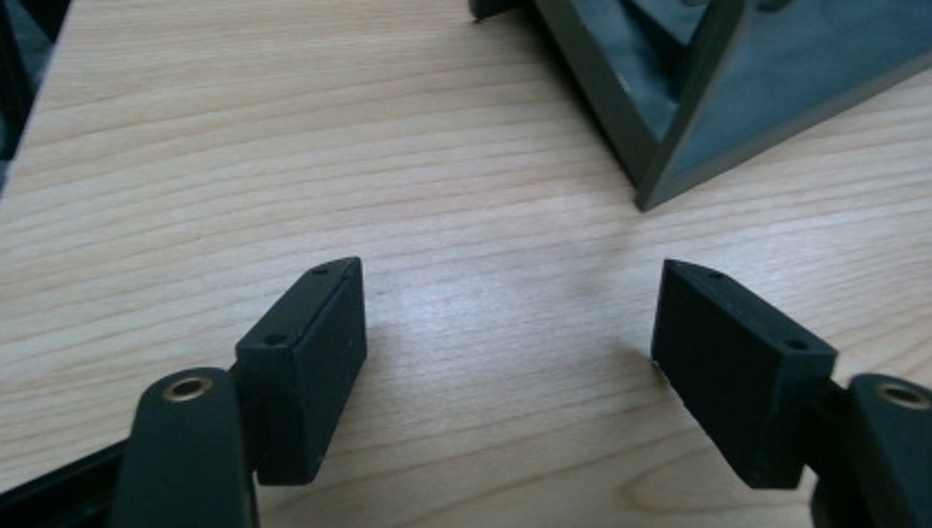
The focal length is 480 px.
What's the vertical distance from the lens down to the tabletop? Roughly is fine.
The camera is at 107 millimetres.
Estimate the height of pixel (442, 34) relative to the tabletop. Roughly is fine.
Its height is 0 millimetres.
